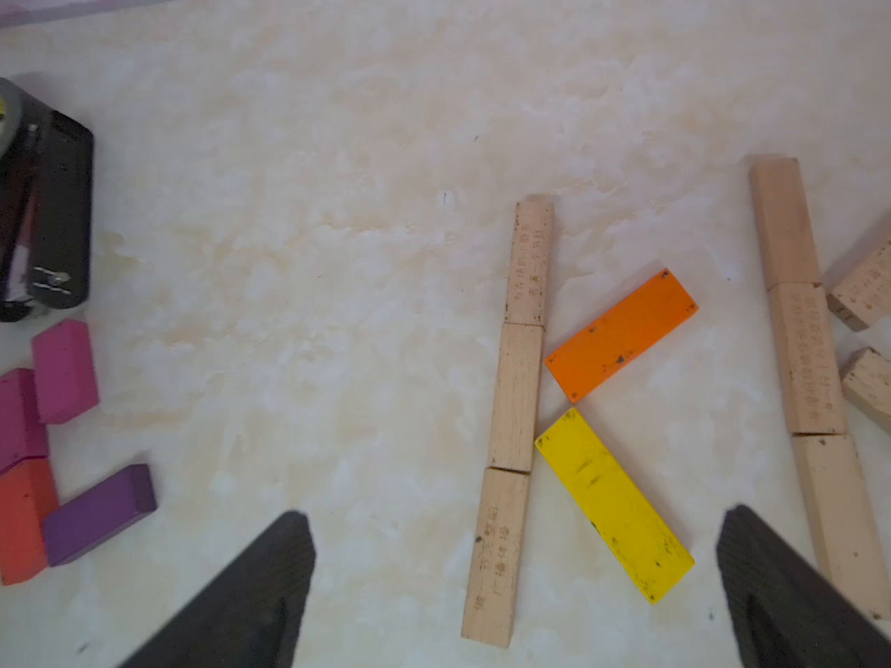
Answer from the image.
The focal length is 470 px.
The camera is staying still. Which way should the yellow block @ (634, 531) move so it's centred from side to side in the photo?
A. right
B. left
B
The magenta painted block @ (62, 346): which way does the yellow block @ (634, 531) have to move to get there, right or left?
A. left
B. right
A
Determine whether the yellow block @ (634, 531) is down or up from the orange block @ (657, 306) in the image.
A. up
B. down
B
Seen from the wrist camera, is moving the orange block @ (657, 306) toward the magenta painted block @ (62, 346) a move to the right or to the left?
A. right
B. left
B
